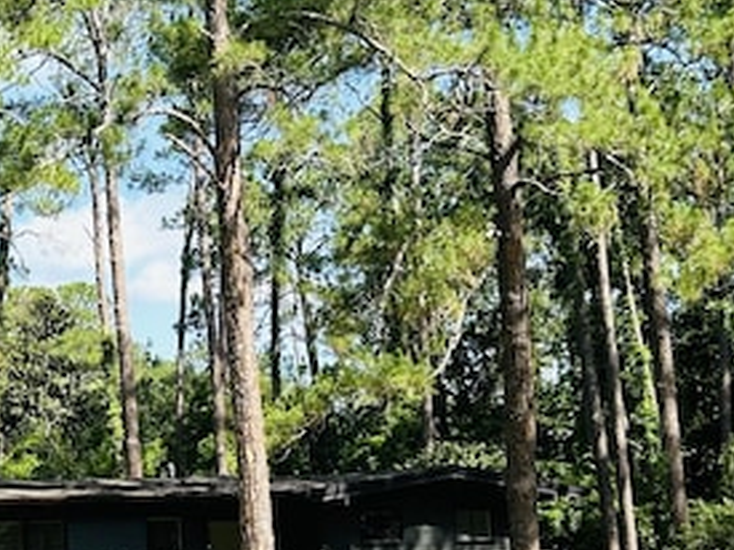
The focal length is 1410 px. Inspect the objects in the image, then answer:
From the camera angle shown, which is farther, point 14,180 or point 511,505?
point 511,505

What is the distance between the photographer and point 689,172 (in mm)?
20571

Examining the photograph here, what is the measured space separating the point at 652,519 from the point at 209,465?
55.4 feet

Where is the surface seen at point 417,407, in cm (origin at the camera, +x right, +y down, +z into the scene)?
(143, 376, 4031)

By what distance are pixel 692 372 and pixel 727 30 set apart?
17.5 meters

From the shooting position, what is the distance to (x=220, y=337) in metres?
41.7

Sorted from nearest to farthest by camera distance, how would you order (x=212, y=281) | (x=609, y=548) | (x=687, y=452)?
(x=609, y=548)
(x=687, y=452)
(x=212, y=281)

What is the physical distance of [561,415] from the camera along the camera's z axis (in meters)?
40.8

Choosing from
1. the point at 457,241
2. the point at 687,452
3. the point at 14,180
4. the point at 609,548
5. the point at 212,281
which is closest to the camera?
the point at 14,180

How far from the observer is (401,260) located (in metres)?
22.3

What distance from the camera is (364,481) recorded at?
2933 centimetres

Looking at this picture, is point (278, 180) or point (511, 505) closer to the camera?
point (511, 505)

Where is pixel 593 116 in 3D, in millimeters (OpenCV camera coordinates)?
(2996, -2098, 19401)

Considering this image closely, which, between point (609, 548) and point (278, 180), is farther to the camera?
point (278, 180)

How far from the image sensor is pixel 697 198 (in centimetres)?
2096

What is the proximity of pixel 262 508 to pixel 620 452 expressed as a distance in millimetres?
13390

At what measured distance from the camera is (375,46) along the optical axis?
19137 millimetres

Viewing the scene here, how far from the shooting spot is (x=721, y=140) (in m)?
20.8

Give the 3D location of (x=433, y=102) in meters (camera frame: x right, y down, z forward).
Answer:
(0.90, -2.37, 19.93)

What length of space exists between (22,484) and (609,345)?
1281cm

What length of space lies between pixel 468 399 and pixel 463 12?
25.0m

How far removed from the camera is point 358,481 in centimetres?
2938

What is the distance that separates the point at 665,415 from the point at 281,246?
16.2m
